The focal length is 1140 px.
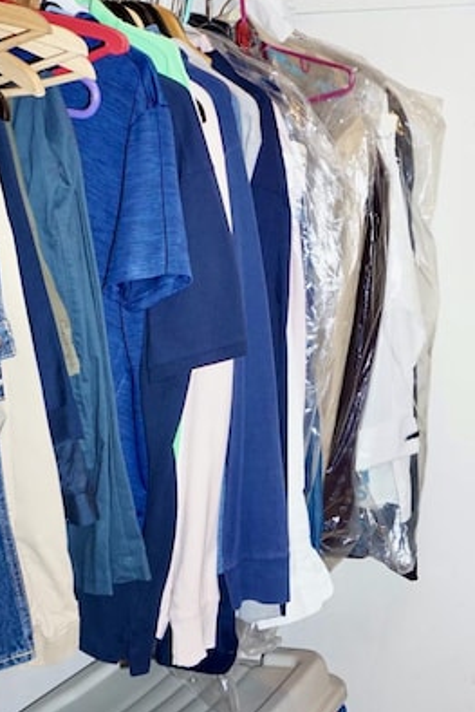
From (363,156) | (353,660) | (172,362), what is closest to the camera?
(172,362)

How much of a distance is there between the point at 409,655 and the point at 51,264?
1270mm

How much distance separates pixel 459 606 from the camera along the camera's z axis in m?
2.24

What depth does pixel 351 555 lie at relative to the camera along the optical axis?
2.06 meters

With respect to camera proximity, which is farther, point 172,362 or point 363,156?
point 363,156

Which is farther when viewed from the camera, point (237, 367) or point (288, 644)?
point (288, 644)

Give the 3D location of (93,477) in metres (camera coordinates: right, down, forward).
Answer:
(-0.18, 0.15, 1.46)

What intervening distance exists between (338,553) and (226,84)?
2.79 feet

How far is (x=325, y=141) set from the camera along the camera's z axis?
73.5 inches

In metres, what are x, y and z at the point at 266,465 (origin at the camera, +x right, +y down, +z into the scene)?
(0.04, 0.16, 1.65)

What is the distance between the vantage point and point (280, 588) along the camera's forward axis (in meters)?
1.67

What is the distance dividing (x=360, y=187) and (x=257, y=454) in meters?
0.52

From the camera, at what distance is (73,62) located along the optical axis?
1.37 metres

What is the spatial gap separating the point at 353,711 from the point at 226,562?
876 millimetres

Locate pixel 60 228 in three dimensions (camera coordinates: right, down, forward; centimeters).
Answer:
(-22, -16, 142)

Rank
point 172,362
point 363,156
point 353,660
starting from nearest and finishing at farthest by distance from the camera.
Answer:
point 172,362, point 363,156, point 353,660

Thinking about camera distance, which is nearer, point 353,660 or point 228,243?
point 228,243

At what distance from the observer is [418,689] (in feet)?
7.56

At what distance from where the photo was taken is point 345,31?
2229mm

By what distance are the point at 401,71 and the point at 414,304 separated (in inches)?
19.4

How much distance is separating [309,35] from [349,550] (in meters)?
1.02

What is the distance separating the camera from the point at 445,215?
217 cm

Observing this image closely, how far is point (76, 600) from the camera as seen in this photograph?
1531mm
